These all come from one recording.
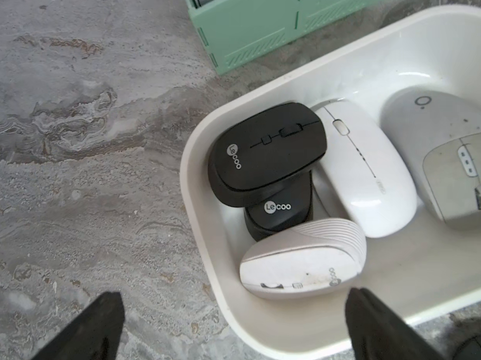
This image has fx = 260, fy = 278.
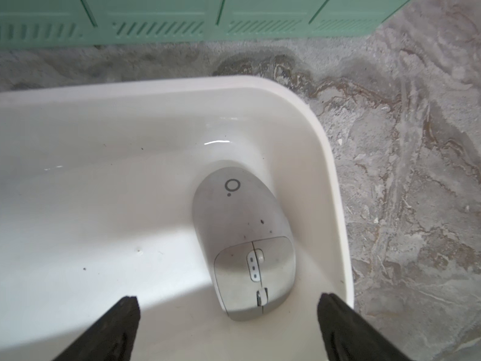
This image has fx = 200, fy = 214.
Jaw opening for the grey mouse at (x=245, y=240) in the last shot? Looks like 6.1 centimetres.
